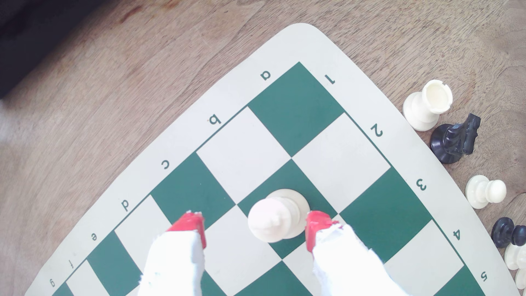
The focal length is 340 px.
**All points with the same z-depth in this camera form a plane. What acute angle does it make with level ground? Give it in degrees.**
13

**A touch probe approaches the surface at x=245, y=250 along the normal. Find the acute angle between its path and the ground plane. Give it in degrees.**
90

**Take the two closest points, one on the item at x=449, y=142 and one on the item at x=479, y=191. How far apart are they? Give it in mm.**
14

